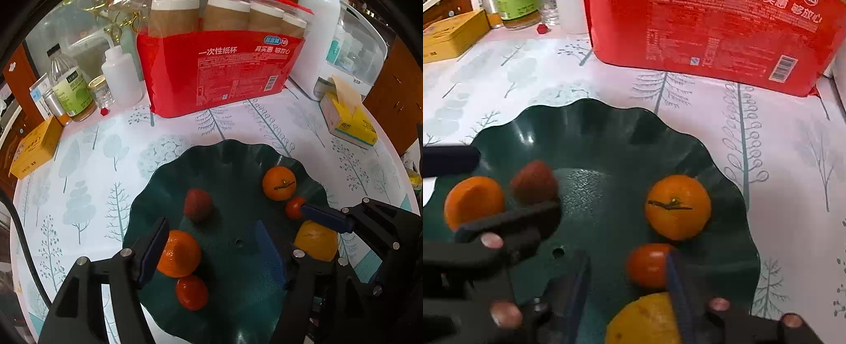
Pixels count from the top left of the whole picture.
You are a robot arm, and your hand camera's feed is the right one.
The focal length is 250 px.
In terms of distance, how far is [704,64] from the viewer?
0.25m

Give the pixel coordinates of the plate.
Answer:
(585,113)

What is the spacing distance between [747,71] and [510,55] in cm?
30.9

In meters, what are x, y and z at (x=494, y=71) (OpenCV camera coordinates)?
(-0.183, -0.137, 0.279)

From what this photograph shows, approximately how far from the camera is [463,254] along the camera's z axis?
0.05m

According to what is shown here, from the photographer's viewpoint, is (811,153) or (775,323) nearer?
(775,323)

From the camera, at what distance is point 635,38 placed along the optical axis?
23.2 cm

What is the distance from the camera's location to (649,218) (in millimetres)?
149

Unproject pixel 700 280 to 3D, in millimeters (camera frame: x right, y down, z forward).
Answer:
(26, 42, 91)

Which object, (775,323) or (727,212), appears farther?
(727,212)

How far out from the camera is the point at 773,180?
7.64 inches

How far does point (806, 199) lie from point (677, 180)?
0.438ft

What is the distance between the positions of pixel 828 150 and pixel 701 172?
0.18 meters

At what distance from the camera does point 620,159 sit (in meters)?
0.19

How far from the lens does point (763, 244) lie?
0.537 feet

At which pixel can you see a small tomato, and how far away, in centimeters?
[648, 265], 12.4 centimeters

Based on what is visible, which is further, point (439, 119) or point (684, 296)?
point (439, 119)

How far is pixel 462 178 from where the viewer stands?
0.548ft

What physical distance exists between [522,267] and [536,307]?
91 mm
